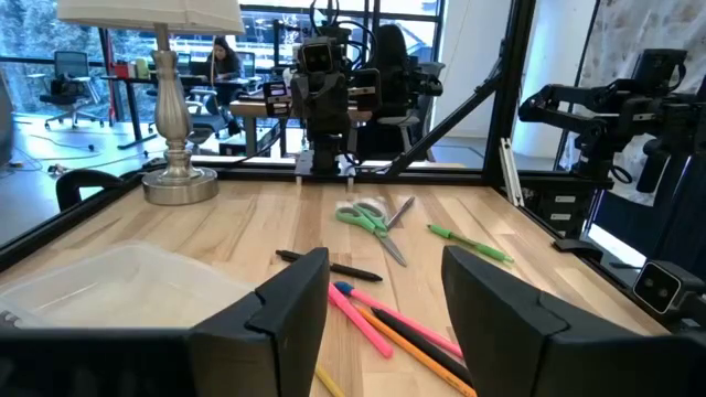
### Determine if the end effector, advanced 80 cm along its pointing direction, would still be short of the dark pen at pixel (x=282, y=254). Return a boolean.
false

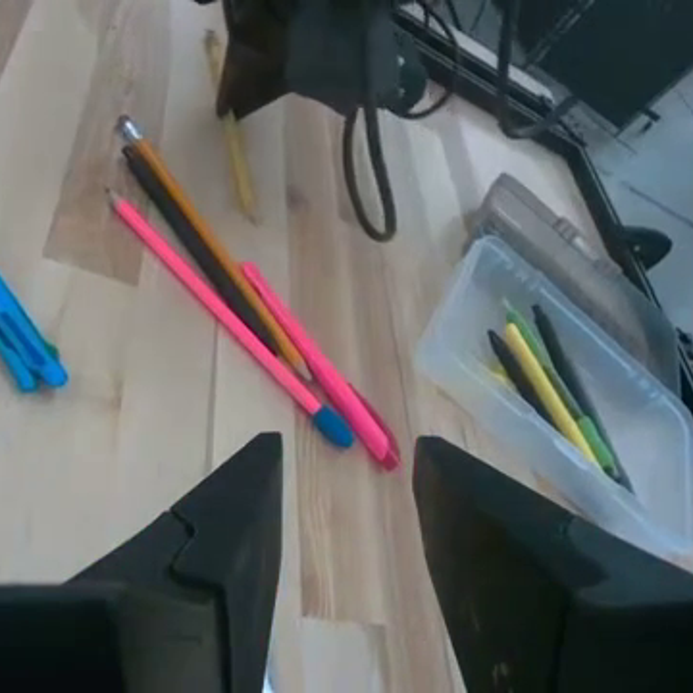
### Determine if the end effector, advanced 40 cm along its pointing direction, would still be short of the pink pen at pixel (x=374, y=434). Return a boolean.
false

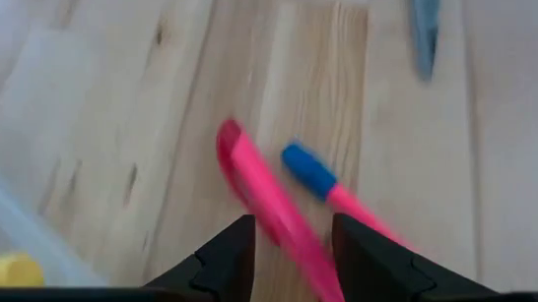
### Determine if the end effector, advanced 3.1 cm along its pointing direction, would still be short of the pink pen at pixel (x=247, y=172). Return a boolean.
false

